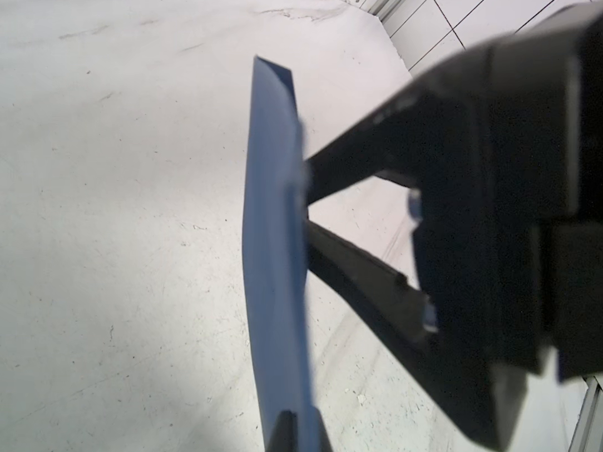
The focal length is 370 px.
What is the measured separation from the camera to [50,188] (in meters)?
0.212

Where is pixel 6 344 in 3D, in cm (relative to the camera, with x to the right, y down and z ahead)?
(-13.9, 5.3, 17.2)

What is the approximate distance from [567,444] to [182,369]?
0.503 m

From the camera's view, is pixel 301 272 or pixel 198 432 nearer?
pixel 301 272

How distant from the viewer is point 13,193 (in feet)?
0.651

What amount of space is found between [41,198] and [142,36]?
0.573 feet

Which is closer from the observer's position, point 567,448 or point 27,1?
point 27,1

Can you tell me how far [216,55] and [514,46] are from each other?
359 millimetres

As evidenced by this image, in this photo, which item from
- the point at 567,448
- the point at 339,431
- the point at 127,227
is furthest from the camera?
the point at 567,448

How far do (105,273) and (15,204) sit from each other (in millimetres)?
59

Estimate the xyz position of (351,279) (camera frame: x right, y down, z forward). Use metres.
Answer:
(0.013, 0.013, 0.098)

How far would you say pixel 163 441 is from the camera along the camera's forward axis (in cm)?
19.9

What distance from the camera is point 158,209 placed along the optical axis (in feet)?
0.829

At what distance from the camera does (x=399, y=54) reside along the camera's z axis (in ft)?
2.567

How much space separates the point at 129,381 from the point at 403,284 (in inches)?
6.67

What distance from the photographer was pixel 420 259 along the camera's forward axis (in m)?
0.073

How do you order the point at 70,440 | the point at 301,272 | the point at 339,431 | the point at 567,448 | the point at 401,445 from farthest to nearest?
the point at 567,448 > the point at 401,445 > the point at 339,431 > the point at 70,440 > the point at 301,272

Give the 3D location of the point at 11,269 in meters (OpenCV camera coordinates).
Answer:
(-0.148, 0.021, 0.184)

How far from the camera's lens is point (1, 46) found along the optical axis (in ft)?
0.745

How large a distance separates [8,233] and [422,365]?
21.1 centimetres

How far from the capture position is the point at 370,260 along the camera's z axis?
10.1 centimetres

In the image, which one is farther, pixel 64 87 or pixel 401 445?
pixel 401 445

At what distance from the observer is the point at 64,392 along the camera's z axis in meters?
0.179
